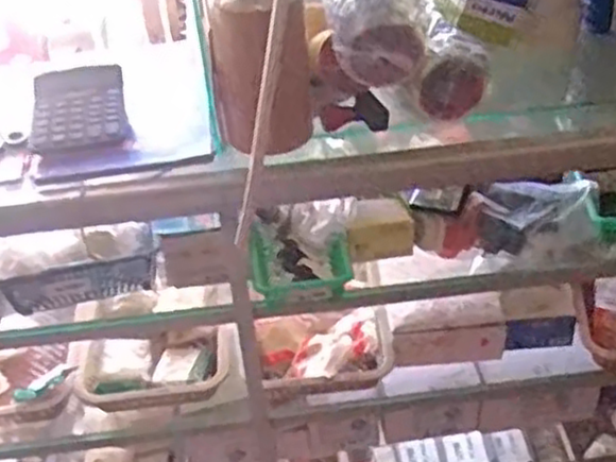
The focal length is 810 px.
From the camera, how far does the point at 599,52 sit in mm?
1189

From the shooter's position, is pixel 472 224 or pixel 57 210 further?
pixel 472 224

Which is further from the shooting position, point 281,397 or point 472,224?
point 281,397

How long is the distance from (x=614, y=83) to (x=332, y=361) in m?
0.596

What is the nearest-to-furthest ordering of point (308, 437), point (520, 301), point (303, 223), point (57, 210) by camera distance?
1. point (57, 210)
2. point (303, 223)
3. point (520, 301)
4. point (308, 437)

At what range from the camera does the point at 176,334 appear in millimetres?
1357

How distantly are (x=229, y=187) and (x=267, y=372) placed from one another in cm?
39.6

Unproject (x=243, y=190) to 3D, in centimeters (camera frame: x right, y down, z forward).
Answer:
(-7.9, -5.0, 100.6)

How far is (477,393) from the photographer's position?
54.91 inches

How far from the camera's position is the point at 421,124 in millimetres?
1038

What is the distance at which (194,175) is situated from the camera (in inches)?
38.65

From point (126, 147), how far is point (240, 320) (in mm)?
300

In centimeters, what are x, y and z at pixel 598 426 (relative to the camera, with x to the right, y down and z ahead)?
(57.1, 38.4, 158.8)

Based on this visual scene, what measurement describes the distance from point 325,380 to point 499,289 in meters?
0.304

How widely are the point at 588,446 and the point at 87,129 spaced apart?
45.35 inches

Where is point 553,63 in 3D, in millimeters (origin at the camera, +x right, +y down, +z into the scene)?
(364, -248, 1205)

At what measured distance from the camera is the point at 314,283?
1087 mm

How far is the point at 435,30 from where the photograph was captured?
98.5 cm

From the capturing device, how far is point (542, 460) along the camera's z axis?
5.236 ft

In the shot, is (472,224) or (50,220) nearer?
(50,220)

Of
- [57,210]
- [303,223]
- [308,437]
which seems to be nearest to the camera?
[57,210]

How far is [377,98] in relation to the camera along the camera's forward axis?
1030 millimetres

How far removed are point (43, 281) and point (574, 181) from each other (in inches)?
29.42
